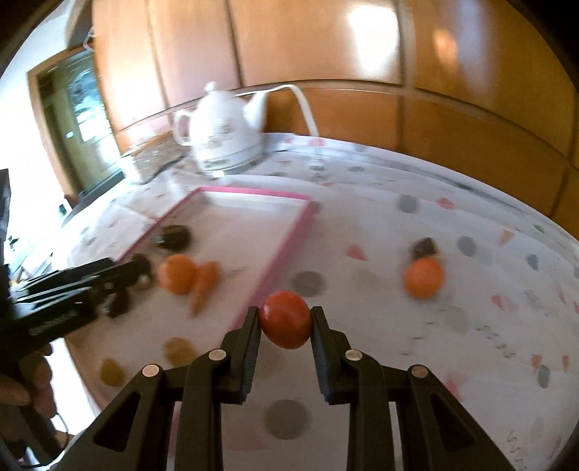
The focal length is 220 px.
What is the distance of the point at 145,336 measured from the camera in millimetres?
175

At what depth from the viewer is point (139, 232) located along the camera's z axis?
319mm

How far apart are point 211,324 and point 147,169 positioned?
1.730ft

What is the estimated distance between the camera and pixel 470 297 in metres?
0.170

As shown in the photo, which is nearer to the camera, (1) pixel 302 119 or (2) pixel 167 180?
(1) pixel 302 119

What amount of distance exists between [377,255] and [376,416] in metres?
0.194

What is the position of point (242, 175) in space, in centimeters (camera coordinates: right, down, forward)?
(-7.1, -13.1, 36.3)

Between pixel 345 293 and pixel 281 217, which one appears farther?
pixel 281 217

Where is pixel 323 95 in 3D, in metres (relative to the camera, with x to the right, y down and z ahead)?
(0.079, -0.316, 0.365)

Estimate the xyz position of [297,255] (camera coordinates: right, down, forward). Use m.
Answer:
(0.014, 0.004, 0.231)

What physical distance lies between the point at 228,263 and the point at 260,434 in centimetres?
16.9

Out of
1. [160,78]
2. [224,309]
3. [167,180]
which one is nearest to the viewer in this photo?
[224,309]

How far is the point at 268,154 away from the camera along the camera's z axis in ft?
1.520

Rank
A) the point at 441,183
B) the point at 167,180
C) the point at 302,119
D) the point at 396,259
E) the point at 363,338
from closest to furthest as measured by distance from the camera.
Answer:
the point at 363,338, the point at 396,259, the point at 441,183, the point at 302,119, the point at 167,180

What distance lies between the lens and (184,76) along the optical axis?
1.564 feet

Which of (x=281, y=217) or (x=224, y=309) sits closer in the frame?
(x=224, y=309)

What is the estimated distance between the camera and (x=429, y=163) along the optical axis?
1.049ft

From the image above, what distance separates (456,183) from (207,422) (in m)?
0.458

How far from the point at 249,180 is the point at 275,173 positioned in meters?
0.060

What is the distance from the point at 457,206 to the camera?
26.6 centimetres

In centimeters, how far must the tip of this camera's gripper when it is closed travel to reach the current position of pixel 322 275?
8.9

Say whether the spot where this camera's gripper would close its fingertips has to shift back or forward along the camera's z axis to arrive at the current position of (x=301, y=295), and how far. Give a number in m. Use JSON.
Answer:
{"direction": "forward", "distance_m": 0.067}

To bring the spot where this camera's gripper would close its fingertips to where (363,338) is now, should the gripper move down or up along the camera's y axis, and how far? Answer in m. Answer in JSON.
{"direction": "down", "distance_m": 0.032}

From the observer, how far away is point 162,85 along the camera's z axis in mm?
536

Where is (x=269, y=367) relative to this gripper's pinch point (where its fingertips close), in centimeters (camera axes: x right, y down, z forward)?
(-1.2, 5.0, 2.3)

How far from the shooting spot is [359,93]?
12.82 inches

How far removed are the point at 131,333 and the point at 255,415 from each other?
14.9 cm
